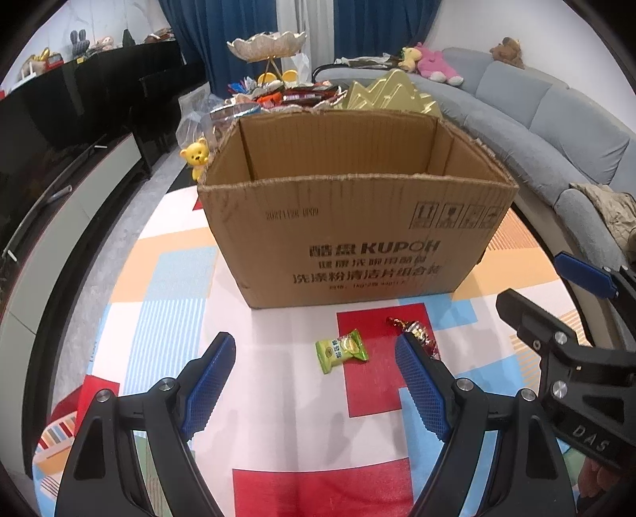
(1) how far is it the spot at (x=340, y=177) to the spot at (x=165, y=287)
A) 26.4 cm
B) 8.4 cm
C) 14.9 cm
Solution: A
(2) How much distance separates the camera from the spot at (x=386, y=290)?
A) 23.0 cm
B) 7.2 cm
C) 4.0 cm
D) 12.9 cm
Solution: A
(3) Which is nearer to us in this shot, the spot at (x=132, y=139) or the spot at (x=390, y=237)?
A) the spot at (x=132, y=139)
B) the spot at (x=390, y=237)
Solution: B
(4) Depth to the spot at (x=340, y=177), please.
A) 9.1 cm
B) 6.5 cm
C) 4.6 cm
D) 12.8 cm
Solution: D
